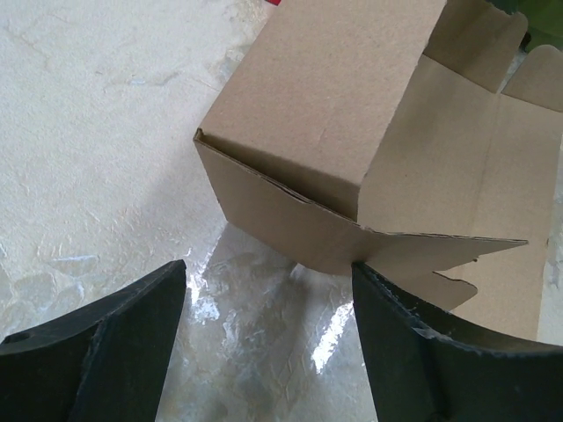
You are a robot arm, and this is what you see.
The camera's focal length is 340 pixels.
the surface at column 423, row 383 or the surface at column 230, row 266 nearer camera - The surface at column 423, row 383
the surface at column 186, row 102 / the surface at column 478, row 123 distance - 21.0 centimetres
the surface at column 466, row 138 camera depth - 24.7 centimetres
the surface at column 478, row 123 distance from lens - 25.3 centimetres
